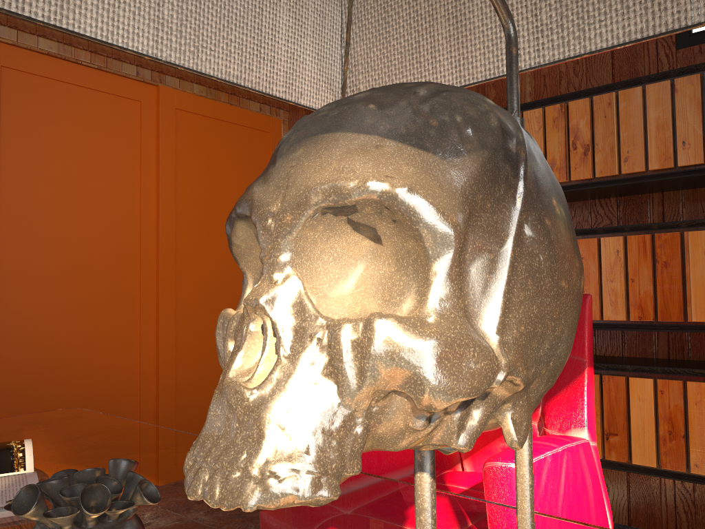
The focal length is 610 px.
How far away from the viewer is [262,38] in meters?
0.40

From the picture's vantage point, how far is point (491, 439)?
1.73 m

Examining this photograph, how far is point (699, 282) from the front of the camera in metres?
2.08

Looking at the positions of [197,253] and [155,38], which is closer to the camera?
[155,38]

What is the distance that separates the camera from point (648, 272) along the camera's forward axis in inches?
86.0

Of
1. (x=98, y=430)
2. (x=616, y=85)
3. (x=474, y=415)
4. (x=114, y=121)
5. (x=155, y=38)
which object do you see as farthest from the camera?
(x=114, y=121)

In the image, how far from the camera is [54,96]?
2.80 m

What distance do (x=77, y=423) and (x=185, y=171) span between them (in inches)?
76.0

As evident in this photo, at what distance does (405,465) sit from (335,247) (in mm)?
1572

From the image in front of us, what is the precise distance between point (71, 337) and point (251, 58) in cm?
276

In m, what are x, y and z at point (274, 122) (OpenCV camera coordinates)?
(-0.49, -0.88, 3.79)

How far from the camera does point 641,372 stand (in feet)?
7.28

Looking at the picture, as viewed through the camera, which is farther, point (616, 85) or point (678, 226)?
point (616, 85)

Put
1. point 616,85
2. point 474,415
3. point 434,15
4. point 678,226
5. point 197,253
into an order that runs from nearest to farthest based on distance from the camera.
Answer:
1. point 474,415
2. point 434,15
3. point 678,226
4. point 616,85
5. point 197,253

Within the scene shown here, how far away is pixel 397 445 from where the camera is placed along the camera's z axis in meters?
0.20

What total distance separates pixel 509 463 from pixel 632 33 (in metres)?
0.92

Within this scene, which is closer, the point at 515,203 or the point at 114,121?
the point at 515,203

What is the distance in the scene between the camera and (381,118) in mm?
205

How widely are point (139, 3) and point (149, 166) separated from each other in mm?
2987

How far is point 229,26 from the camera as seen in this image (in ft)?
1.24

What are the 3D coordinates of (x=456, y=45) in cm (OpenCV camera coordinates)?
(7, -14, 40)

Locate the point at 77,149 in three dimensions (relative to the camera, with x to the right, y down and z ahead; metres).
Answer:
(-1.29, -0.54, 2.87)
